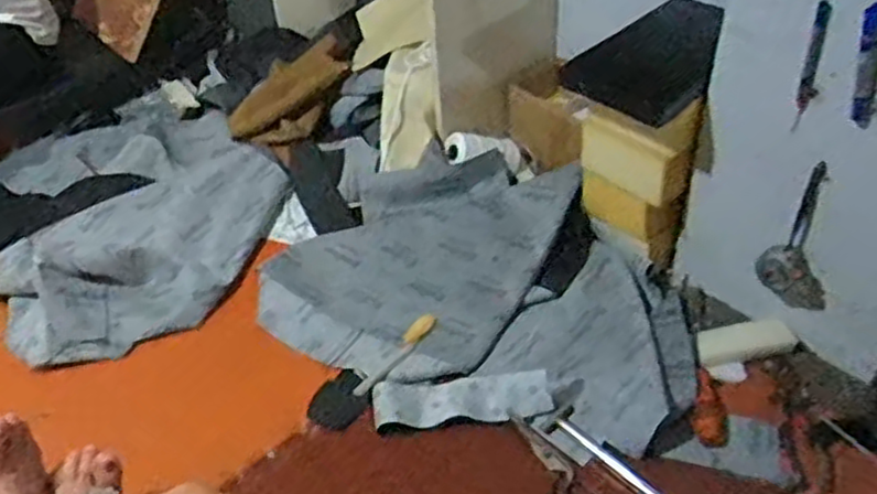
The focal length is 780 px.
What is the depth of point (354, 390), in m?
1.127
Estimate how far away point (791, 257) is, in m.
1.022
